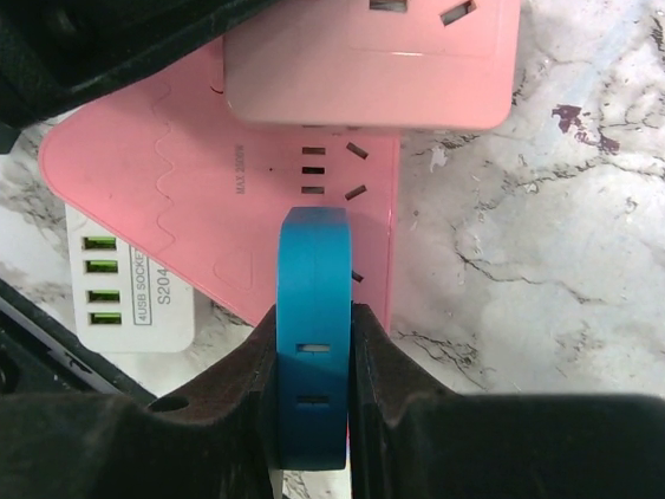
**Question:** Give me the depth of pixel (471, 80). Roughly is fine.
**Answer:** 4 in or so.

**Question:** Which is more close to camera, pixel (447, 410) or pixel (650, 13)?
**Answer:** Pixel (447, 410), I think.

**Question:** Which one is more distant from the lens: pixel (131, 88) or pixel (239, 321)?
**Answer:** Probably pixel (239, 321).

